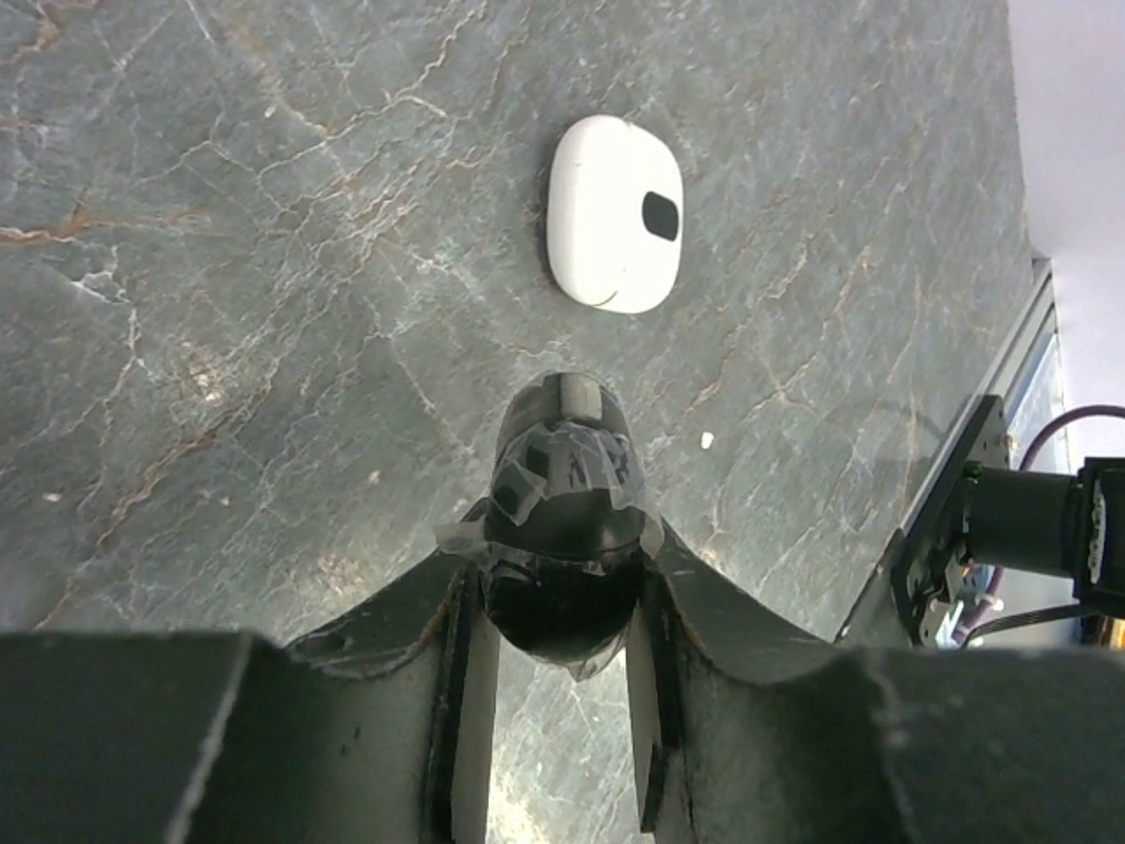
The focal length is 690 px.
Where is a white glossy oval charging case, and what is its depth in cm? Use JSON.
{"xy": [614, 213], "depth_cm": 18.6}
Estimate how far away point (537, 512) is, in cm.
10.0
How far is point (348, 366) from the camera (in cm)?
15.9
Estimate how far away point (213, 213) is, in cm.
13.7
